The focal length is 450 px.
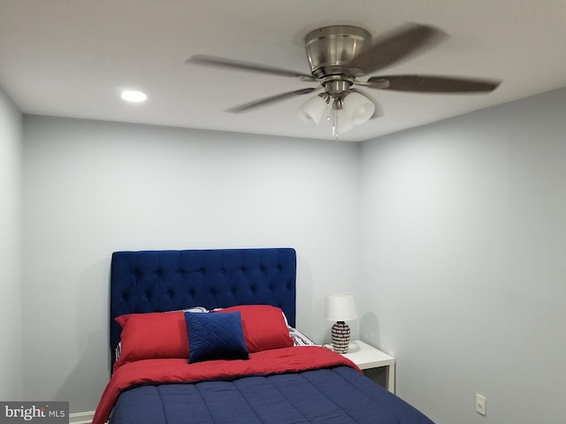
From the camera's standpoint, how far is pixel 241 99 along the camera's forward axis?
2.74 m

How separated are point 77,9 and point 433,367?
320cm

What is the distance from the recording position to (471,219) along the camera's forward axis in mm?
3086

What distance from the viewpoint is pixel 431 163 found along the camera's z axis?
347 centimetres

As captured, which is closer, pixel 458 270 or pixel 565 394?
pixel 565 394

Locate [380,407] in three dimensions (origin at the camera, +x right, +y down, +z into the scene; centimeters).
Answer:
(51, 101, 234)

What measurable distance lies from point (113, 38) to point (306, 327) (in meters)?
3.04

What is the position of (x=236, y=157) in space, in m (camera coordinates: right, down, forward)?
(-0.40, -0.47, 3.87)

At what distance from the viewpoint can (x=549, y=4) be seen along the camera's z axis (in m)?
1.49

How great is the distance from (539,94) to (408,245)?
1.52 meters

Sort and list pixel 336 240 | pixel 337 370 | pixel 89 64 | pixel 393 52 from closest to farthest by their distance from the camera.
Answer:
pixel 393 52
pixel 89 64
pixel 337 370
pixel 336 240

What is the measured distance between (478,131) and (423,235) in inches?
35.8

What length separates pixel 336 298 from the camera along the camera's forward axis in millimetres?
3816

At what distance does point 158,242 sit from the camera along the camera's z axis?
3619mm

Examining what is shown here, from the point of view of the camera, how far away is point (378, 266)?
4.10 meters

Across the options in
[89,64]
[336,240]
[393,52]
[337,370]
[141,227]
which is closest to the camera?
[393,52]

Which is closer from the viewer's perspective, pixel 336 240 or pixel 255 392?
pixel 255 392

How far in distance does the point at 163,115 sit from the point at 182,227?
95 cm

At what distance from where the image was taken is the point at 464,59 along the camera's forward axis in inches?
80.4

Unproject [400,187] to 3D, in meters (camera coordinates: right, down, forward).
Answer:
(0.99, -0.21, 3.81)

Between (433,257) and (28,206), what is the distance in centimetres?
301

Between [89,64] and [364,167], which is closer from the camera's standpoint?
[89,64]

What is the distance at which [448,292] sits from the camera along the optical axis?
327 cm
